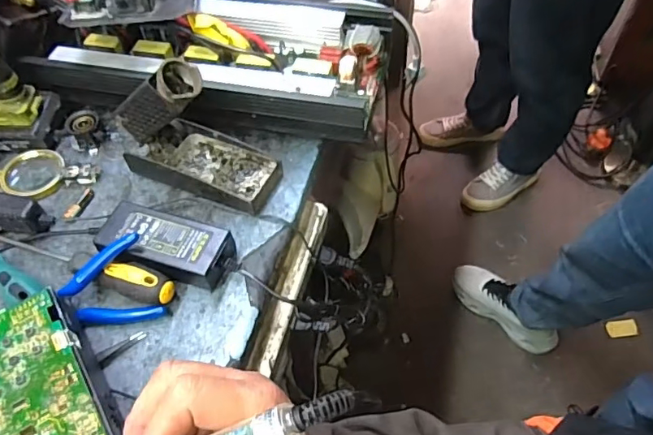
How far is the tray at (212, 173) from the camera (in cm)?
56.3
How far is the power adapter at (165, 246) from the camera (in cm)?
50.6
